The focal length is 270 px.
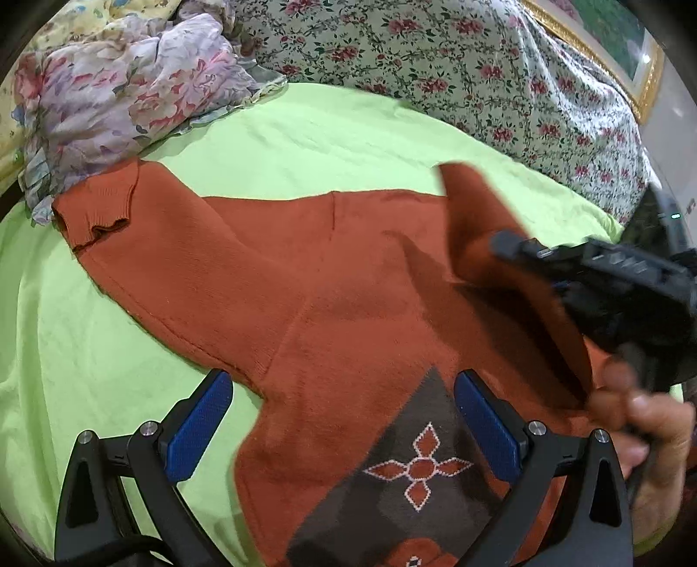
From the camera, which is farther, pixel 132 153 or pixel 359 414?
pixel 132 153

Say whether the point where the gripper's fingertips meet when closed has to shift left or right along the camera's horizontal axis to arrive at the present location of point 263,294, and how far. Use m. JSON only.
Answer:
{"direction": "left", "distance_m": 0.054}

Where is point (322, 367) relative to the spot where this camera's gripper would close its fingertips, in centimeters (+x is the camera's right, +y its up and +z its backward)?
(-1.2, -0.9, -2.6)

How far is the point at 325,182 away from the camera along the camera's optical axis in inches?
11.78

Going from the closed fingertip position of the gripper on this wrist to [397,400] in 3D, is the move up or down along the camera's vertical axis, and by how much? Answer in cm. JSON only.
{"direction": "down", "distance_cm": 3.2}

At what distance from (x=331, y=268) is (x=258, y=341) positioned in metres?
0.080

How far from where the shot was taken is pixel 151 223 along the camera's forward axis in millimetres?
201

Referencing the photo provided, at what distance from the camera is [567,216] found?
44.0 cm

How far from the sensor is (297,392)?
5.72 inches

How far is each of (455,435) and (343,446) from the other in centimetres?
7.8

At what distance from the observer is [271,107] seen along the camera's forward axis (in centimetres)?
35.2

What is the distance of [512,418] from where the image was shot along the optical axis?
71 mm

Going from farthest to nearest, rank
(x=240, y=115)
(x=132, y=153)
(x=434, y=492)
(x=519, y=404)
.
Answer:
(x=240, y=115), (x=132, y=153), (x=519, y=404), (x=434, y=492)

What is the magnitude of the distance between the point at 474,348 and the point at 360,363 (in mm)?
96

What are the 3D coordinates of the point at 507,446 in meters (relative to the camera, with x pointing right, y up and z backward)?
(0.051, -0.048, -0.062)

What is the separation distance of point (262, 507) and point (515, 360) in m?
0.211

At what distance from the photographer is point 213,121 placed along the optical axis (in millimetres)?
320

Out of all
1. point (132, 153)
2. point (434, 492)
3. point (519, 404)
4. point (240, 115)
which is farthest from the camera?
point (240, 115)

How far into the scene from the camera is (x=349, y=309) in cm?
18.7

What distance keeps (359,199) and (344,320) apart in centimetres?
15.3

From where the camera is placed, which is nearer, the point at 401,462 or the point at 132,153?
the point at 401,462

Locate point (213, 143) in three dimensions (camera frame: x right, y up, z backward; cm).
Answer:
(-17.7, 20.2, -29.7)

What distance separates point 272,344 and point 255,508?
9.8 cm

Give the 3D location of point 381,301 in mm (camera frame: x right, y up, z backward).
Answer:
(29, -6, -202)

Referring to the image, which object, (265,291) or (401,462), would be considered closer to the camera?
(401,462)

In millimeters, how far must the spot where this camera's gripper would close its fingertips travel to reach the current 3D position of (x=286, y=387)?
40

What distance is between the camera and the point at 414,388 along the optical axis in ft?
0.537
